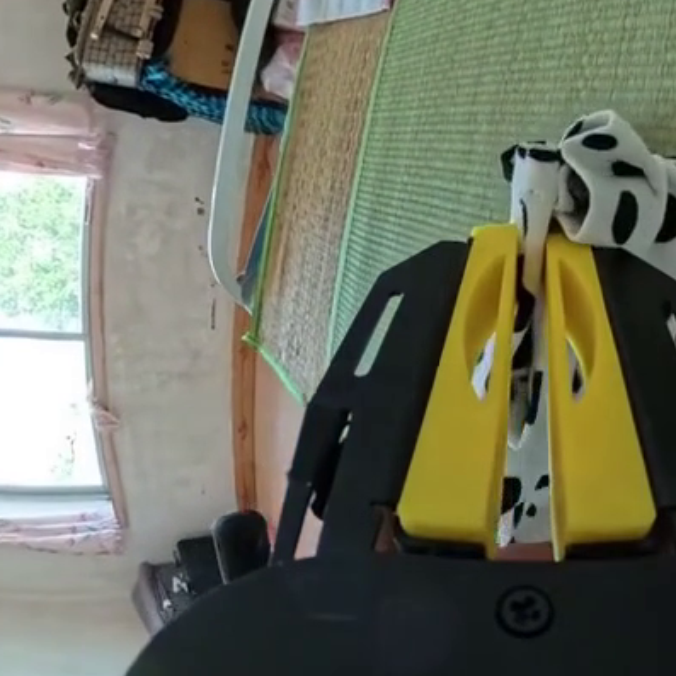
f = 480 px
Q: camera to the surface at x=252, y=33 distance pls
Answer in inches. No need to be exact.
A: 29
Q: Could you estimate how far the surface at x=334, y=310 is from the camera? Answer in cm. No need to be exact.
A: 60
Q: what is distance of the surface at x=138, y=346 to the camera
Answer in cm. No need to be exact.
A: 320
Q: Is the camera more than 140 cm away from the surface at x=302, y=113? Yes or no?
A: no
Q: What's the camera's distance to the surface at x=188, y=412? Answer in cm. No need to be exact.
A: 348
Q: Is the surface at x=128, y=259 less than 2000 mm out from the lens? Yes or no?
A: no
